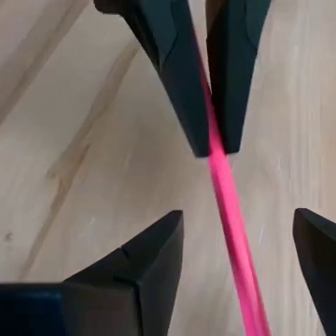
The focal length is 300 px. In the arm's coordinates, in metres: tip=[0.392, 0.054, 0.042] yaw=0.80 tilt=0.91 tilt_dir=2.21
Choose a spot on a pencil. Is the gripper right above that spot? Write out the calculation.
Pencil: pixel (232, 219)
Going straight down, the gripper lands at: (207, 257)
Offset right in the image ≈ -0.006 m, after correcting for the viewing angle (in raw pixels, the point is right of the landing spot)
Offset up in the image ≈ -0.005 m, after correcting for the viewing angle (in raw pixels, the point is above the landing spot)
Image right, in the arm's axes = (cos(yaw), sin(yaw)) = (cos(0.80), sin(0.80)) = (0.697, 0.717)
Image up, in the arm's axes = (-sin(yaw), cos(yaw)) = (-0.717, 0.697)
Move = offset right * image right + offset up * image up = -0.006 * (0.697, 0.717) + (-0.005) * (-0.717, 0.697) = (-0.001, -0.008) m
Goal = tip + move = (0.392, 0.054) + (-0.001, -0.008) = (0.391, 0.046) m
Length of the move = sqrt((-0.001)^2 + (-0.008)^2) = 0.008 m
Lined up (within 0.02 m)? 0.008 < 0.02, so yes
